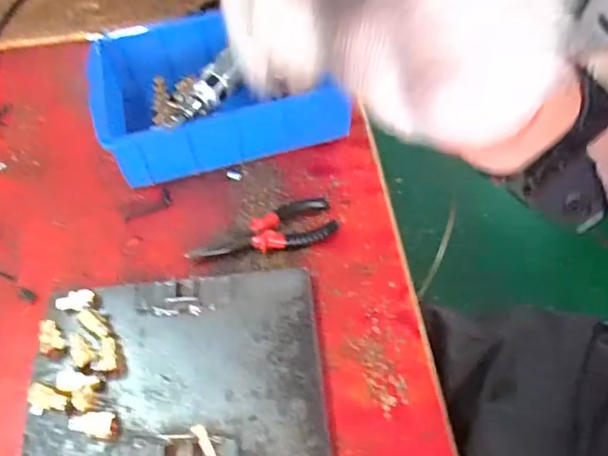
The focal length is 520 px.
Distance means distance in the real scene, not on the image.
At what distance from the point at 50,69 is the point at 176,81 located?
213 mm

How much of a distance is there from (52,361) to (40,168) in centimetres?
28.0

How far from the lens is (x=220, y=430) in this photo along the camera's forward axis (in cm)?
42.9

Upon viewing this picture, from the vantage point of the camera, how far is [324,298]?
1.677 ft

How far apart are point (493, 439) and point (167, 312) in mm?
308

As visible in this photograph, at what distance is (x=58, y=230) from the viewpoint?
0.572 metres

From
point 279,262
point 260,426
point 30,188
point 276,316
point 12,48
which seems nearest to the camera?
point 260,426

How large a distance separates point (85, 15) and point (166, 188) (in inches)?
15.88

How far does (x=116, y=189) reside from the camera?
1.950 ft

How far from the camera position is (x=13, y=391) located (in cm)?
46.2

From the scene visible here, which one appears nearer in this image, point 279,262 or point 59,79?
point 279,262

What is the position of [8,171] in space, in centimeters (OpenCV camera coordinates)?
(-36.8, -7.0, 62.9)

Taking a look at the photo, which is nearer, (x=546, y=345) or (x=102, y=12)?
(x=546, y=345)

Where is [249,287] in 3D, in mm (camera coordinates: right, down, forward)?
(-53, 57, 501)

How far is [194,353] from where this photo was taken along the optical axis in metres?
0.466

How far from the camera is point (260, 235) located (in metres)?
0.537

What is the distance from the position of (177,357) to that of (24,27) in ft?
2.104

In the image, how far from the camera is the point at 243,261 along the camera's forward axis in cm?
54.0

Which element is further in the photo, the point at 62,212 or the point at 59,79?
the point at 59,79

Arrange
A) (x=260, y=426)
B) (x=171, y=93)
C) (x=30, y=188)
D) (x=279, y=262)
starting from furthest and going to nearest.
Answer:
(x=171, y=93), (x=30, y=188), (x=279, y=262), (x=260, y=426)

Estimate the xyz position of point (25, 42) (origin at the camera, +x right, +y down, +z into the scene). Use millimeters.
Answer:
(-432, -287, 786)

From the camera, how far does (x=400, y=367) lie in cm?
47.3

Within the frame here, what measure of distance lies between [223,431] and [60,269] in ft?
0.833
